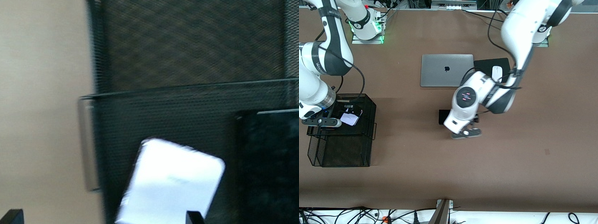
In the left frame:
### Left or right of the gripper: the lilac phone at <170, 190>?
Right.

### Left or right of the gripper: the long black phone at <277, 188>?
Right.

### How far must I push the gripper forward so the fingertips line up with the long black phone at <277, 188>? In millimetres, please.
82 millimetres.

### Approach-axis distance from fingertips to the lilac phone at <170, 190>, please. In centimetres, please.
8.1 centimetres.

